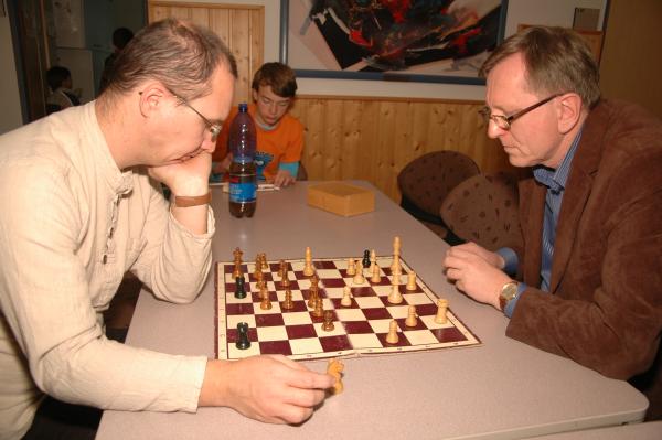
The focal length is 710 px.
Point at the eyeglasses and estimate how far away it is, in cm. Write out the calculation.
Pixel: (510, 119)
Edges: (486, 121), (562, 94)
Size in pixels = √((562 − 486)² + (121 − 94)²) = 81 px
Real size ≈ 15.5 cm
Depth = focal length × real size / size in pixels = 710 × 15.5 / 81 = 135.9 cm
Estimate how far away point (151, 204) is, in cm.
139.5
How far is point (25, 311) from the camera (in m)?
1.044
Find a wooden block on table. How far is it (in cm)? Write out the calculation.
Pixel: (341, 199)
Edges: (308, 193), (374, 203)
Size in pixels = √((374 − 308)² + (203 − 193)²) = 67 px
Real size ≈ 17.4 cm
Depth = focal length × real size / size in pixels = 710 × 17.4 / 67 = 184.4 cm
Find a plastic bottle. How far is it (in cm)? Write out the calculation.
Pixel: (243, 164)
Edges: (243, 103), (243, 216)
Size in pixels = 216 − 103 = 113 px
Real size ≈ 29.7 cm
Depth = focal length × real size / size in pixels = 710 × 29.7 / 113 = 186.6 cm
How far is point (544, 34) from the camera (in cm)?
132.2
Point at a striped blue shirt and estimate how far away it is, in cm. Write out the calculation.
Pixel: (547, 221)
Edges: (510, 315), (580, 130)
Size in pixels = √((580 − 510)² + (315 − 130)²) = 198 px
Real size ≈ 40.4 cm
Depth = focal length × real size / size in pixels = 710 × 40.4 / 198 = 144.9 cm
